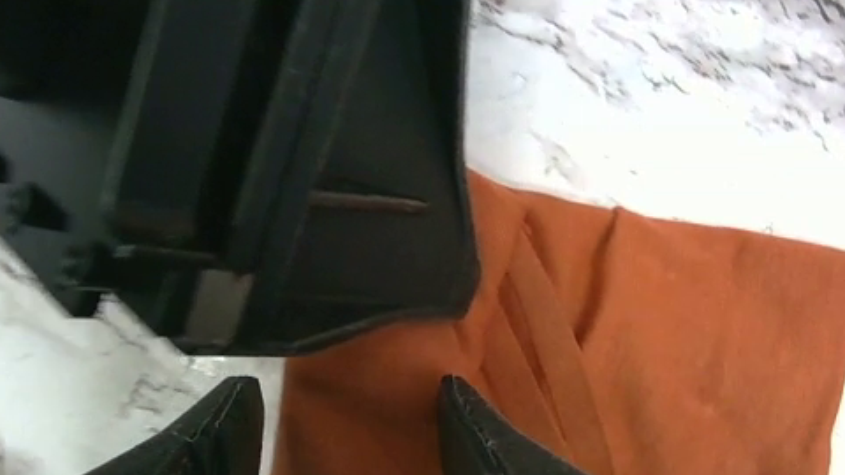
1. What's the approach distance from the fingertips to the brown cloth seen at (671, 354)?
1.7 cm
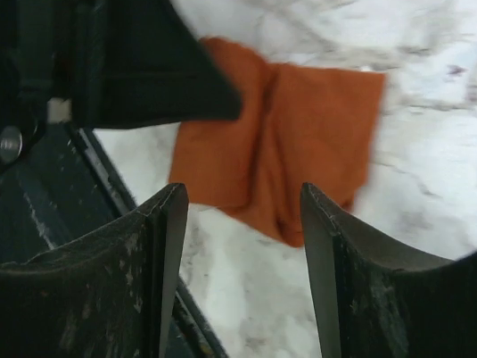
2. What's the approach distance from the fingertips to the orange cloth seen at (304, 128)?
5.6 cm
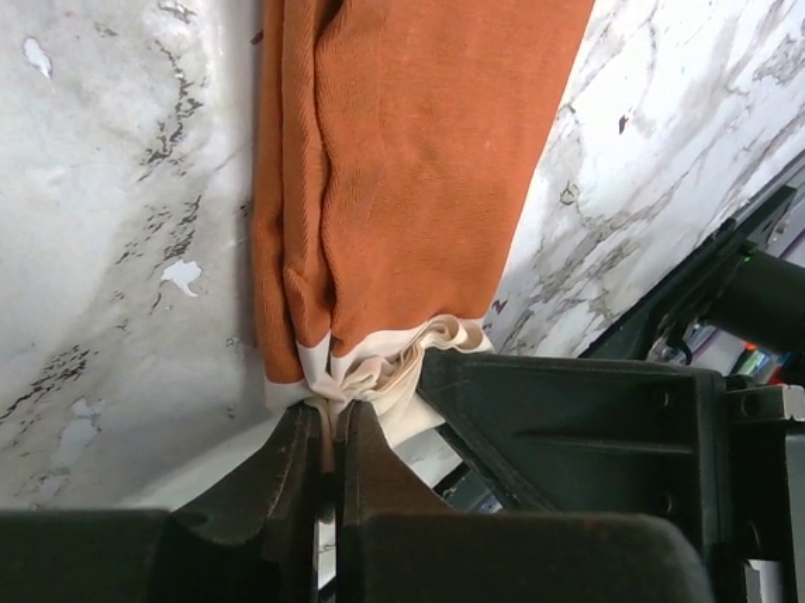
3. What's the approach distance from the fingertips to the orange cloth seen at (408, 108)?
3.5 cm
